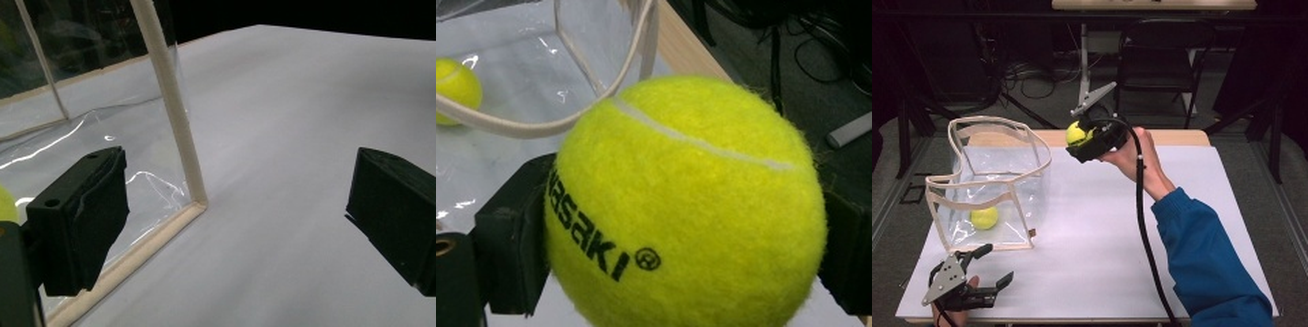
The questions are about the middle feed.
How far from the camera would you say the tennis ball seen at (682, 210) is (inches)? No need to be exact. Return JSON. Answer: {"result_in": 2}
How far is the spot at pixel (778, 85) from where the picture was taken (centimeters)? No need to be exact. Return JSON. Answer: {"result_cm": 143}
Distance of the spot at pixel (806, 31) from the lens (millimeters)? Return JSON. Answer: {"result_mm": 1653}
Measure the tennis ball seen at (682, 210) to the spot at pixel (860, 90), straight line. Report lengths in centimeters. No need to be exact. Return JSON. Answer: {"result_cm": 177}
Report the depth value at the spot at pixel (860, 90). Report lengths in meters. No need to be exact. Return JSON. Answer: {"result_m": 1.53}
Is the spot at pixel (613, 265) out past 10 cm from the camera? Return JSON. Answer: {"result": false}
